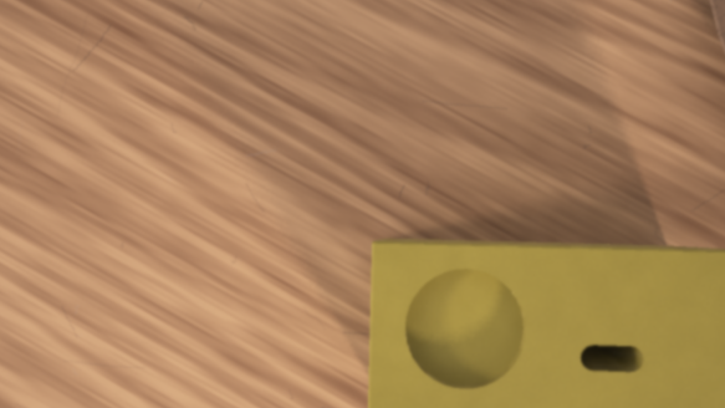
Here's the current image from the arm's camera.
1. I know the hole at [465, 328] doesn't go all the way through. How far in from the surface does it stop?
4 millimeters
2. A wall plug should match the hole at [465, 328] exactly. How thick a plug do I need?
27 millimeters
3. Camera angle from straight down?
5 deg
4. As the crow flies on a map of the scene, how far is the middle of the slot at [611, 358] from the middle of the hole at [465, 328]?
34 millimeters
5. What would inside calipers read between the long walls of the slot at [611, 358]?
6 millimeters
